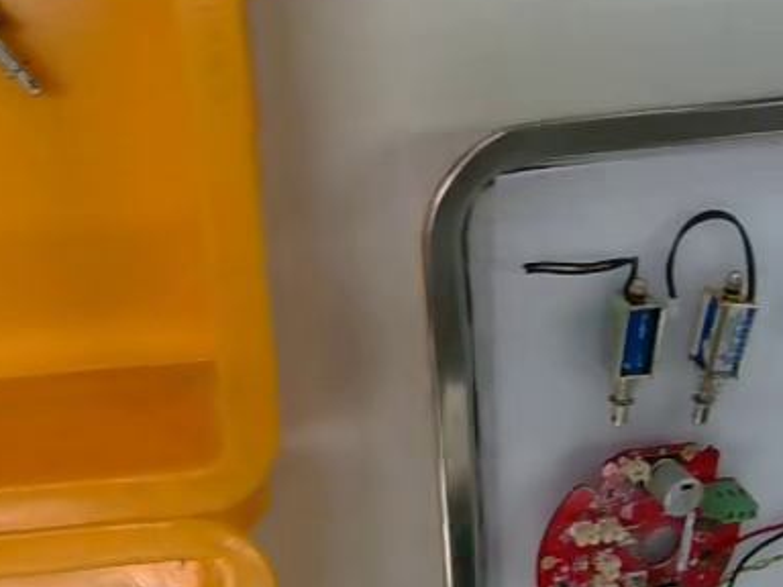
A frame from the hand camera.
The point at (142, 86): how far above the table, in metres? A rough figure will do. Measured up from the table, the point at (142, 86) is at 0.00m.
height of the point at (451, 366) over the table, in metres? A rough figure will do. Relative to the table, the height of the point at (451, 366) is 0.03m.
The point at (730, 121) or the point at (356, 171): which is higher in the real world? The one that's higher is the point at (730, 121).
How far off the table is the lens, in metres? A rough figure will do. The camera is 0.27m above the table.
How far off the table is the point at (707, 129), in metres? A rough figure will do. Relative to the table, the height of the point at (707, 129) is 0.03m.
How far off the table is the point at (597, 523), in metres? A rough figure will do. Relative to the table, the height of the point at (597, 523) is 0.02m.
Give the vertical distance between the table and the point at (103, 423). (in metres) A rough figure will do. Relative to the table, the height of the point at (103, 423) is 0.04m.
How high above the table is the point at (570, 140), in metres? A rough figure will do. Measured up from the table, the point at (570, 140) is at 0.03m.
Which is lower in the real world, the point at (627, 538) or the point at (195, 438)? The one that's lower is the point at (627, 538).
